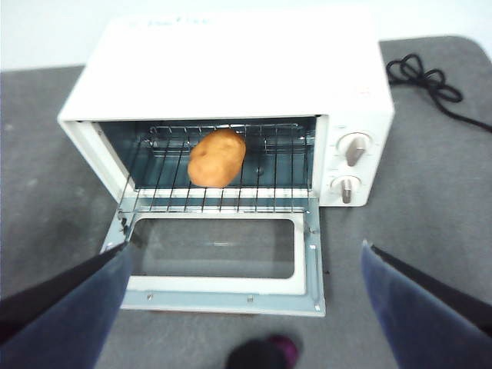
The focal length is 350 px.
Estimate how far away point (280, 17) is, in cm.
47.1
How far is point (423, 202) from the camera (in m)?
0.518
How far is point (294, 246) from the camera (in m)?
0.492
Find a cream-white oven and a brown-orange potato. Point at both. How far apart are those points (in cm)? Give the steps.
Cream-white oven: pixel (231, 61), depth ~ 41.6 cm
Brown-orange potato: pixel (217, 158), depth ~ 42.1 cm
Difference across the image ~ 11.7 cm
Depth difference = 42.1 - 41.6 = 0.5 cm
Straight-line distance = sqrt(difference across the image**2 + depth difference**2) = sqrt(11.7**2 + 0.5**2) = 11.7 cm
